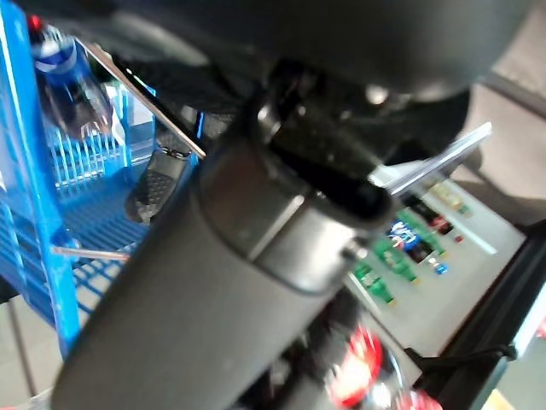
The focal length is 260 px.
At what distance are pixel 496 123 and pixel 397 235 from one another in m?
0.939

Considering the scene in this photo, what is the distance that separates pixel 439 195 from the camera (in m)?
1.047

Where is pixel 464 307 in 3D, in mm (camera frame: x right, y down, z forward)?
(596, 279, 802)

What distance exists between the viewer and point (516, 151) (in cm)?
112.1

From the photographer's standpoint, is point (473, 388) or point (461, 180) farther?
point (461, 180)

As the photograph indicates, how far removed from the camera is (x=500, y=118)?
3.655 feet

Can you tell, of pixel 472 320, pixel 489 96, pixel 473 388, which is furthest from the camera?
pixel 489 96

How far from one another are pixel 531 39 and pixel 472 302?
1003 mm

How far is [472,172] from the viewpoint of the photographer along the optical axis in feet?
4.230

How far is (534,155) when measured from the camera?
108.2cm

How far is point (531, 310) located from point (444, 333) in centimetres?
25.3

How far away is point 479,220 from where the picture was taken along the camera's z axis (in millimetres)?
1037

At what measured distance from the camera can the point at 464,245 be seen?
3.129ft

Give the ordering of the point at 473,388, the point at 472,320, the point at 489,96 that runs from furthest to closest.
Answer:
the point at 489,96 > the point at 472,320 > the point at 473,388

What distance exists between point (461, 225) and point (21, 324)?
4.724ft

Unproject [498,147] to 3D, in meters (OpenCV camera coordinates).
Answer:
(1.026, -0.323, 1.163)

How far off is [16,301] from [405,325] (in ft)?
3.471

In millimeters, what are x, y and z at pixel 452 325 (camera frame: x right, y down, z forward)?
(532, 319, 764)

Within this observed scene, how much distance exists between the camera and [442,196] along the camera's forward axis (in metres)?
1.042

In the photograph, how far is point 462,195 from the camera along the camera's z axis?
3.705ft

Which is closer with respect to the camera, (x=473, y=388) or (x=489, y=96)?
(x=473, y=388)

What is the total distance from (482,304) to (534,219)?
2.464ft
